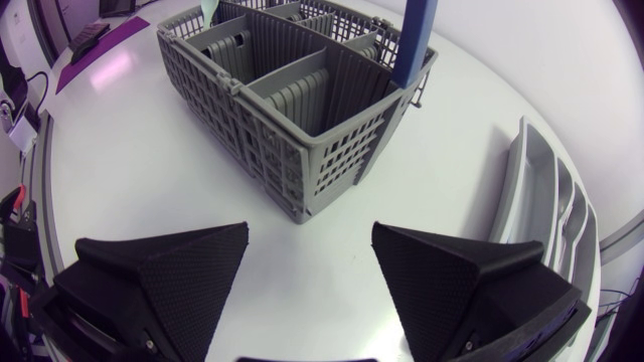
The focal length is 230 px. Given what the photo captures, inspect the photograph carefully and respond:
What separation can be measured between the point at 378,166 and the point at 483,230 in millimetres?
146

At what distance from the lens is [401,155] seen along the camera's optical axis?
0.788 feet

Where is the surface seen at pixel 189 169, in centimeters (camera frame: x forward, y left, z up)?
(21.0, 12.6, 0.0)

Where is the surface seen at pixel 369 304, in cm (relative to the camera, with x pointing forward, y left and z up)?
(15.9, -4.6, -11.0)

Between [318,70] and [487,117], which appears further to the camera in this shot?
[487,117]

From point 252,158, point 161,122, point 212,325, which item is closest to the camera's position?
point 212,325

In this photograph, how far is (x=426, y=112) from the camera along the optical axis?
285 millimetres

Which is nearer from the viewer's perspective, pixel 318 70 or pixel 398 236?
pixel 398 236

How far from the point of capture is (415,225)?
0.20 m

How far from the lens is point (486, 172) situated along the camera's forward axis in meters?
0.24

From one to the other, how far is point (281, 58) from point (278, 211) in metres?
0.14

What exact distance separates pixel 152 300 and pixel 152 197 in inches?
7.69

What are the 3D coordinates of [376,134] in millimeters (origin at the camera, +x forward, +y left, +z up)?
(147, -42, 23)

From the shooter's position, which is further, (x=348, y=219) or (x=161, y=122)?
(x=161, y=122)

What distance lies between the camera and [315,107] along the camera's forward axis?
0.566 feet

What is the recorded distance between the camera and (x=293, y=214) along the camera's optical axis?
0.18 m

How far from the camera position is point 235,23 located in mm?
181

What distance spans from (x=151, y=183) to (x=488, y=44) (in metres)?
0.75

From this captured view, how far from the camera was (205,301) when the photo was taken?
0.208ft

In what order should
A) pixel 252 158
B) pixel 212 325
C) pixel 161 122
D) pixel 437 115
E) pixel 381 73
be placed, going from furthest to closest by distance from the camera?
pixel 437 115
pixel 161 122
pixel 252 158
pixel 381 73
pixel 212 325

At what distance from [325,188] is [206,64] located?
0.365 feet

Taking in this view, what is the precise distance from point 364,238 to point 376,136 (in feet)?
0.30

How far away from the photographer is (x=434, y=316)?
5.2cm
